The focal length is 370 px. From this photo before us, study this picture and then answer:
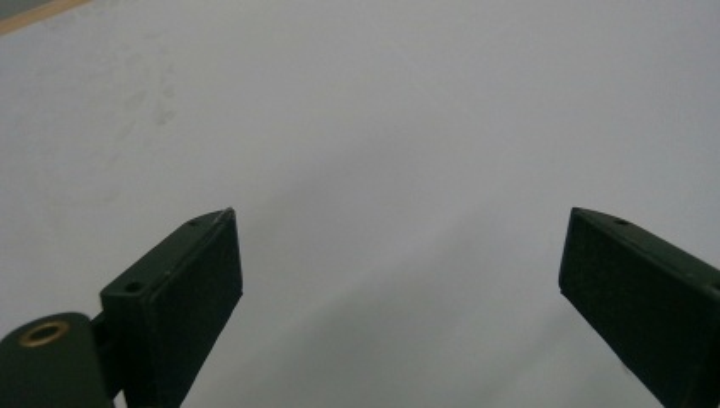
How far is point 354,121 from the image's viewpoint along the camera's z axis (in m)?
0.19

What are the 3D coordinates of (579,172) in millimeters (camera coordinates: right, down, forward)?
(95, -14, 159)

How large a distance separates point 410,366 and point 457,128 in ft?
0.37

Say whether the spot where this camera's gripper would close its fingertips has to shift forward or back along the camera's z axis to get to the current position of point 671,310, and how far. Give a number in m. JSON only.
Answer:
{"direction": "back", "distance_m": 0.048}

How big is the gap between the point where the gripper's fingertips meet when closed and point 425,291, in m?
0.04

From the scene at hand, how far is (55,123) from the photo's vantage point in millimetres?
221

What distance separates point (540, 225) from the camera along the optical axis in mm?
148

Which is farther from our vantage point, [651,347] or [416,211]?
[416,211]

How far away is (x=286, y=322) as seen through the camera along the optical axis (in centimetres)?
13.9

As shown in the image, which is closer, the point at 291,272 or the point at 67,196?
the point at 291,272

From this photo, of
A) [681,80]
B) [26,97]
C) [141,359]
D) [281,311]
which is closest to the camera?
[141,359]

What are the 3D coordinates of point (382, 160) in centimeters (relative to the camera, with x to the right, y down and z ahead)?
(1.1, -2.1, 17.5)

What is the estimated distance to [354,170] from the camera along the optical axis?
174mm

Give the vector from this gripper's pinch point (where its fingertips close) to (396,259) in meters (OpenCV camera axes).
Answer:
(0.005, 0.014, 0.034)

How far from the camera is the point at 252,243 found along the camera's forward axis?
16.0 cm

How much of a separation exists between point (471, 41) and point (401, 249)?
0.459ft

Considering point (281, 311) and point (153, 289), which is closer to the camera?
point (153, 289)

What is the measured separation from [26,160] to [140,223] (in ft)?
0.32

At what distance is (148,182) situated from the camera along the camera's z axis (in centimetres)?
18.6

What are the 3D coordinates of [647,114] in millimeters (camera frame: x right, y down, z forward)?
(135, -42, 171)

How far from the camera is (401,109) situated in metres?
0.19

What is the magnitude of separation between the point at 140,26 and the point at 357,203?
233mm

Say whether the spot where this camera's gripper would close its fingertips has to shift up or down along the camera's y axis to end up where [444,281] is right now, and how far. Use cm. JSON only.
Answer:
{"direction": "down", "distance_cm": 2.2}

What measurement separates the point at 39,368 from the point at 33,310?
14.0 cm

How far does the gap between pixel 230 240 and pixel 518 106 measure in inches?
6.17

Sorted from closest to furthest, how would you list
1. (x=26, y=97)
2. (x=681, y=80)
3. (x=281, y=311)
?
(x=281, y=311)
(x=681, y=80)
(x=26, y=97)

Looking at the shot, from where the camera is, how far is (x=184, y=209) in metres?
0.17
